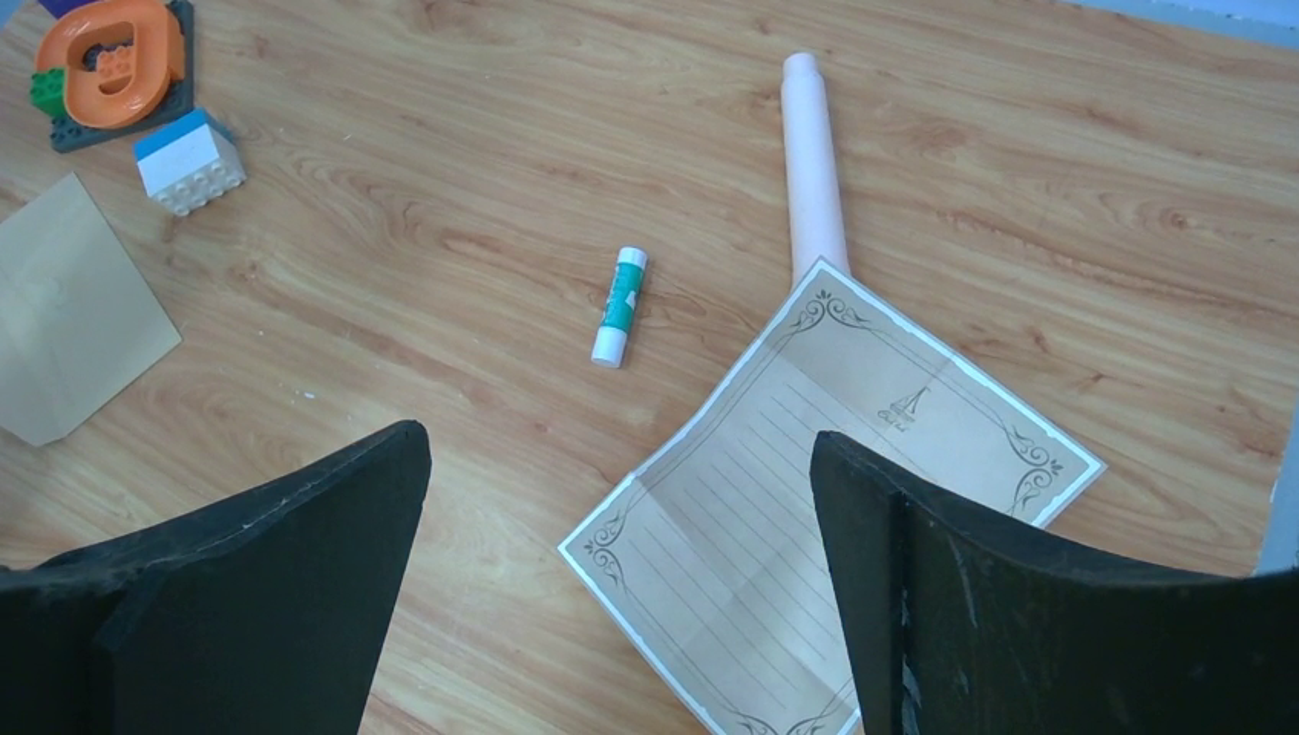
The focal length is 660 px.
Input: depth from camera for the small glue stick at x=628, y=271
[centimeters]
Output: 44.5
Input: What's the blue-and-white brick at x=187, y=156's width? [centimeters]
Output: 7.5
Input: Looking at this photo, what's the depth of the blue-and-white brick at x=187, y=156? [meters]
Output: 0.514
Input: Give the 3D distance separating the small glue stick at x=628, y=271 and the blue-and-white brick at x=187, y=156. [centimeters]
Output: 37.2
